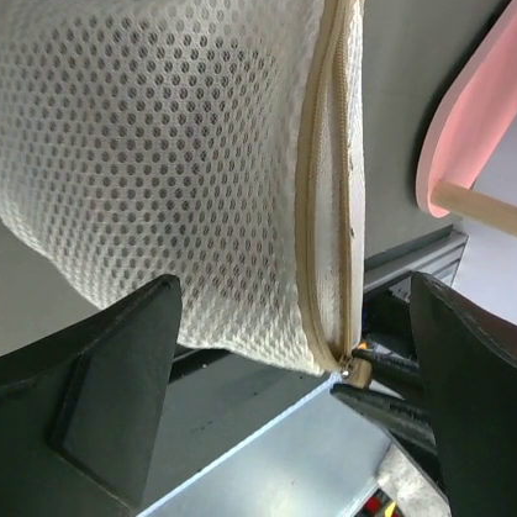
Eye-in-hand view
From which side should air be blown at the whiter round pouch near (164,94) to move it away from the photo's middle, right or left?
=> right
To get rid of the whiter round pouch near (164,94) with a single half-width crop, which side should I cut away, left or right?
=> left
